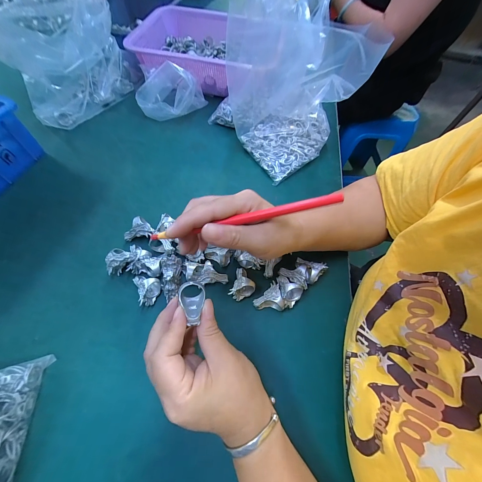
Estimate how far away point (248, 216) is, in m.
0.19
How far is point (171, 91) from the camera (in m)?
0.40
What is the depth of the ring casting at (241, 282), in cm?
28.1
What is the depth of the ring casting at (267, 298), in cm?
27.9
